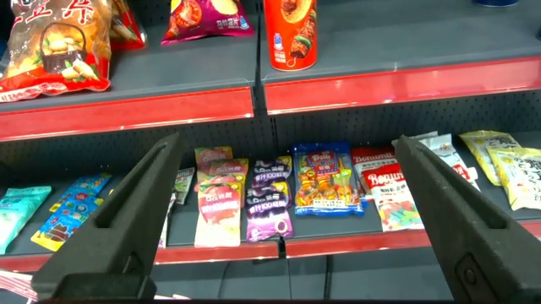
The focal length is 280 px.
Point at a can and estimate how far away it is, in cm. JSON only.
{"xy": [290, 13], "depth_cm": 31.8}
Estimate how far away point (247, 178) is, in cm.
77.0
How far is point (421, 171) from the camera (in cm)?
10.6
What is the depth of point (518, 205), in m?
0.63
